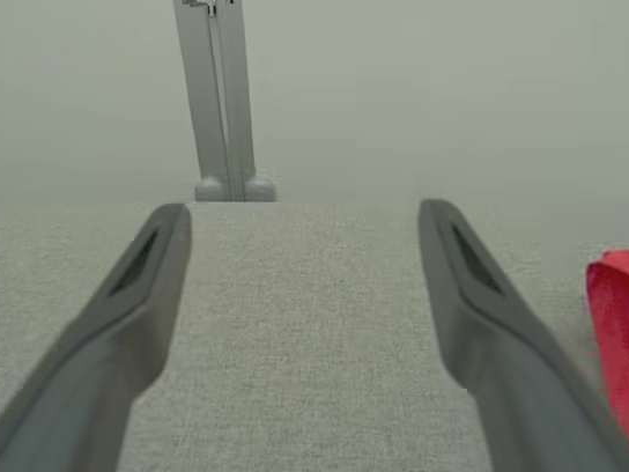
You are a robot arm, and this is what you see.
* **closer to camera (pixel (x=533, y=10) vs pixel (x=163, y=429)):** Pixel (x=163, y=429)
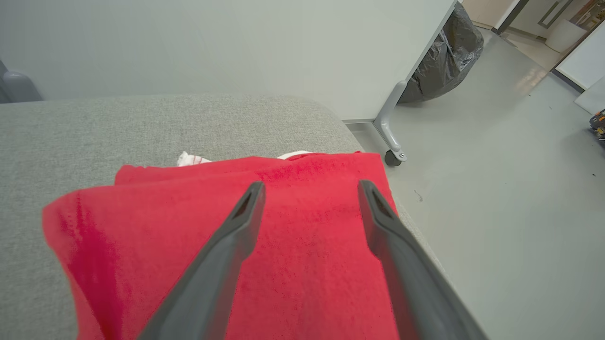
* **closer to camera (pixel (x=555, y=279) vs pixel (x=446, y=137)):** Pixel (x=555, y=279)
